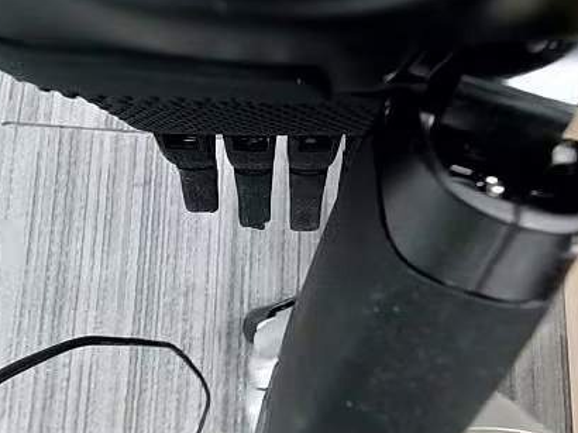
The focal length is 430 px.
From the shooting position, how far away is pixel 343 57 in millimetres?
53

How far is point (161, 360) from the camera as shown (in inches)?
22.71

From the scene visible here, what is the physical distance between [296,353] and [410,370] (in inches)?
0.78

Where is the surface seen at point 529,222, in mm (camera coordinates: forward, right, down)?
(47, 26, 1)

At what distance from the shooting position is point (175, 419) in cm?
56.6

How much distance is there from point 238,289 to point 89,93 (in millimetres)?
549

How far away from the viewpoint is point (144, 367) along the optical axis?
1.882 ft

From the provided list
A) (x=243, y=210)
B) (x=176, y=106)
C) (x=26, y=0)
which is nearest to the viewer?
(x=26, y=0)

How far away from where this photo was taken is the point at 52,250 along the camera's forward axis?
0.59 m

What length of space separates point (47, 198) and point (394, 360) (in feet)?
2.13

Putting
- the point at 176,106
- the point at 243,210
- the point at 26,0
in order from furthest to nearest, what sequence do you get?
1. the point at 243,210
2. the point at 176,106
3. the point at 26,0

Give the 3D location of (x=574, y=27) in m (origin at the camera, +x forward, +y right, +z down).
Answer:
(0.050, 0.033, -0.022)

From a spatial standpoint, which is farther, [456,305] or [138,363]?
[138,363]

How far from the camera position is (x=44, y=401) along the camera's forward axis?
559mm

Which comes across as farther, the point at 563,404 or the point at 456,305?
the point at 563,404

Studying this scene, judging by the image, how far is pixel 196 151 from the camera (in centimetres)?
13.9

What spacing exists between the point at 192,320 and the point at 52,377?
18.9cm

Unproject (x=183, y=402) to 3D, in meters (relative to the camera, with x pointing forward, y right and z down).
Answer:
(0.570, -0.138, 0.246)

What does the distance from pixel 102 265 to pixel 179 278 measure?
10.6 centimetres

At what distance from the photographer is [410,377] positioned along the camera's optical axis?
6.0 centimetres

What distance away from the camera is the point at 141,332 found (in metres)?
0.58

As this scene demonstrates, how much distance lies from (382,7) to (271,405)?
0.07 meters

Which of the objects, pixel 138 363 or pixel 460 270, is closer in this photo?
pixel 460 270
